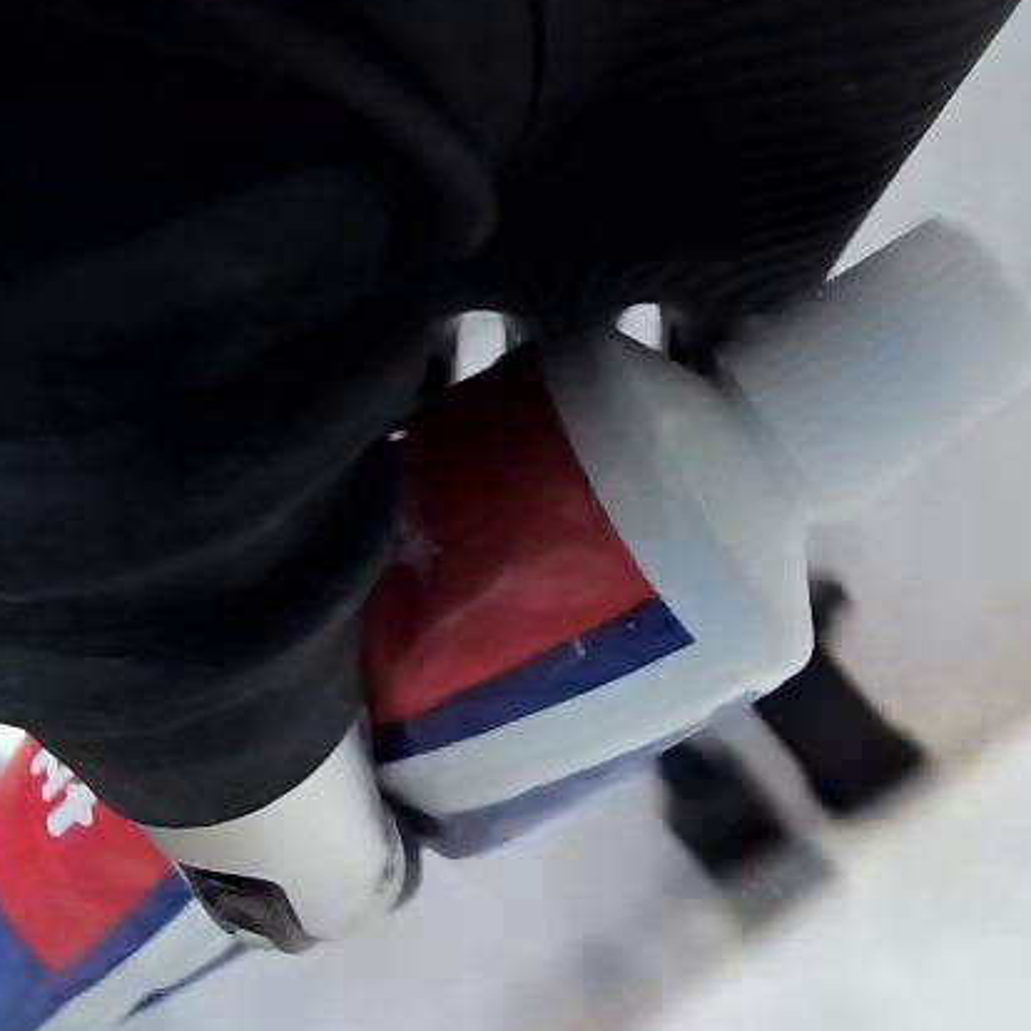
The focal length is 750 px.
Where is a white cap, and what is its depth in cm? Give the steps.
Location: (877, 367)
Edges: (831, 282), (941, 442)
Span in pixels = √((941 - 831)² + (442 - 282)²) = 194 px
Physical span ≈ 2.0 cm
Distance = focal length · physical span / span in pixels = 750 · 2.0 / 194 = 7.7 cm
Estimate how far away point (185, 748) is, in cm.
6.4
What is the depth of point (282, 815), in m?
0.07
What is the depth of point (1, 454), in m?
0.05
